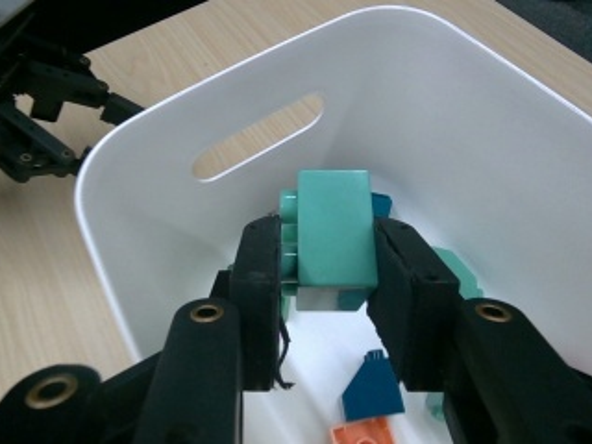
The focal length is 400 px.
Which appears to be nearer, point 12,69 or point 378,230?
point 378,230

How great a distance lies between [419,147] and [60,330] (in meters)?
0.27

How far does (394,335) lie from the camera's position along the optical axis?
0.08 meters

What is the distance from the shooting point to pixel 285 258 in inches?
3.98

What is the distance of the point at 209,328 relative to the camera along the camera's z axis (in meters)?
0.07

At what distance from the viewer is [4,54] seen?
23.6 cm

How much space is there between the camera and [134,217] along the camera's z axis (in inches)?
7.32

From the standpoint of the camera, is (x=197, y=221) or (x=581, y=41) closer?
(x=197, y=221)

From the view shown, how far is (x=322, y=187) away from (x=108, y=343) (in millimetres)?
224

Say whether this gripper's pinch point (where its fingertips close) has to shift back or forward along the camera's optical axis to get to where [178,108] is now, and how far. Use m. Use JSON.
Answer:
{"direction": "forward", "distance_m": 0.061}

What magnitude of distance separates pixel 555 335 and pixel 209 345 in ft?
0.77

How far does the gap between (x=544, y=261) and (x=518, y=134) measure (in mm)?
71

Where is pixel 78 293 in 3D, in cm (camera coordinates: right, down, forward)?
(-15.6, 5.1, 28.5)

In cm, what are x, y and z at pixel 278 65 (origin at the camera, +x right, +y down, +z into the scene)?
(-0.8, -7.4, 18.9)

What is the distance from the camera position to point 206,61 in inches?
15.56

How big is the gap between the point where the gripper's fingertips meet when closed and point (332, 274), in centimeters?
1.8

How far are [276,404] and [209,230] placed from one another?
11.4 centimetres

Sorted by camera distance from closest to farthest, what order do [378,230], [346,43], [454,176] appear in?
[378,230]
[346,43]
[454,176]

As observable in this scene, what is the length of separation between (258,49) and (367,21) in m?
0.23

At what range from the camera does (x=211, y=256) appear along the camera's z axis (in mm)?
270

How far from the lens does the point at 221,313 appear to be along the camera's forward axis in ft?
0.23

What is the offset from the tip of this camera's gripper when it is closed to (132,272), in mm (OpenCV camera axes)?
(-73, 14, 48)

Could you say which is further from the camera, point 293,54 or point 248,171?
point 248,171

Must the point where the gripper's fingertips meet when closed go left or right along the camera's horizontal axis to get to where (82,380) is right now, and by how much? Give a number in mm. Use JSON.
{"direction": "left", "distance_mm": 38}

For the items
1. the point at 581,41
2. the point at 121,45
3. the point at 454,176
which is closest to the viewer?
the point at 454,176

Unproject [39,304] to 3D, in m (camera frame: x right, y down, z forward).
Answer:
(-0.183, 0.059, 0.282)

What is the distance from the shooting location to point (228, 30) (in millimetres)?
417
